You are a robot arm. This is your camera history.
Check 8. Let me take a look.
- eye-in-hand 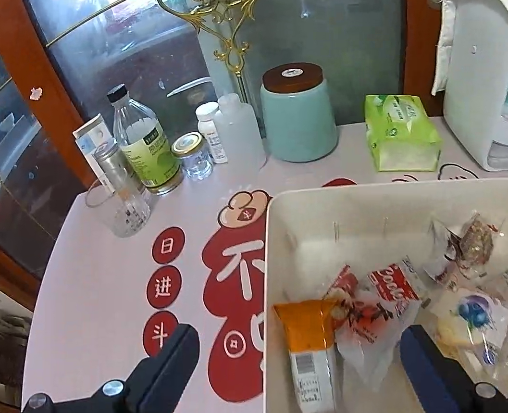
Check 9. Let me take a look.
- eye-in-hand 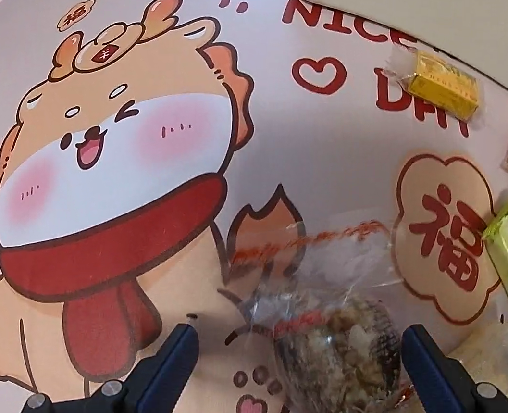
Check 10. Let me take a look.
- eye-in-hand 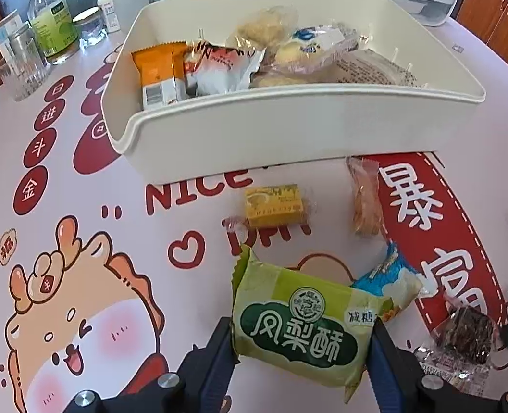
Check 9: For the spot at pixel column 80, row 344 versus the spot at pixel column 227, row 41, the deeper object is the spot at pixel column 227, row 41.
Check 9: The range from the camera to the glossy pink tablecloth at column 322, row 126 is 14.0 centimetres.
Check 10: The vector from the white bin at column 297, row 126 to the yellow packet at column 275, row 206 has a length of 6.1 centimetres.
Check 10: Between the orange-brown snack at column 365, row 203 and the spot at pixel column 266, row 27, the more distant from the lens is the spot at pixel column 266, row 27.
